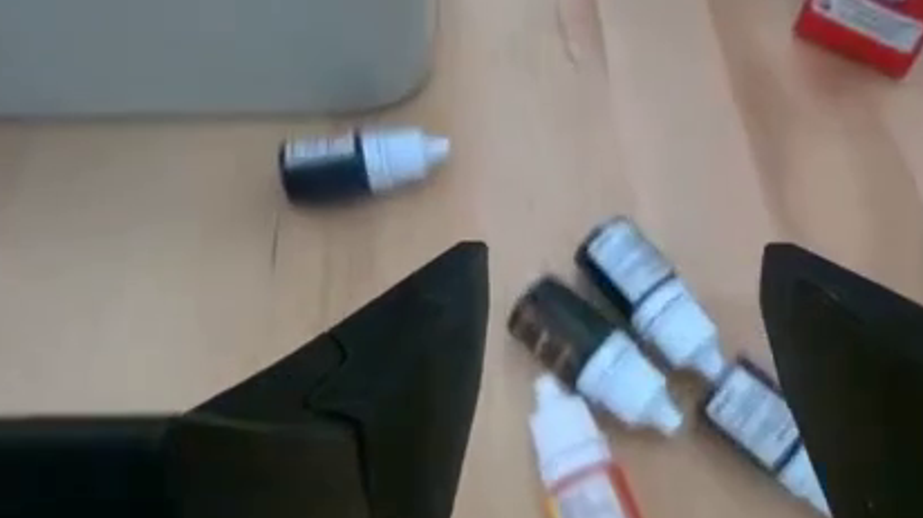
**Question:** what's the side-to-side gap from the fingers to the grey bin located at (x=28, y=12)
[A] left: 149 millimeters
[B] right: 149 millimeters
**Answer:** A

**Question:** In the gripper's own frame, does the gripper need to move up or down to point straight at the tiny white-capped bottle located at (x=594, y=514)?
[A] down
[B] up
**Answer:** A

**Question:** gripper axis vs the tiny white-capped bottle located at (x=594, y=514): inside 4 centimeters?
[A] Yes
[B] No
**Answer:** B

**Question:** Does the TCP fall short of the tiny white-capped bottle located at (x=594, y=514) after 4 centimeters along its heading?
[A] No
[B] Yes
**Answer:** A

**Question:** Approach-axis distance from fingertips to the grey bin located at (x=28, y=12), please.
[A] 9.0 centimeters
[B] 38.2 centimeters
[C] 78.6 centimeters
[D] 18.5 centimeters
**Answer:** A

